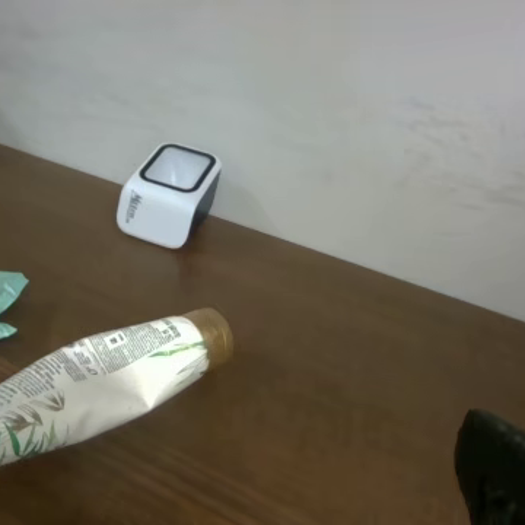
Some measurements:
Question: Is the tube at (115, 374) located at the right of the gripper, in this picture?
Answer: No

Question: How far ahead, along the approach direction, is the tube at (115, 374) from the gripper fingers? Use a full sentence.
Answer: The fingertips would draw level with the tube at (115, 374) after a forward move of 6.8 in.

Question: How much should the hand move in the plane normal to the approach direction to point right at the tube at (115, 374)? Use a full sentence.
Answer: The in-plane displacement from the gripper axis to the tube at (115, 374) amounts to 2.5 in left and 4.8 in down.

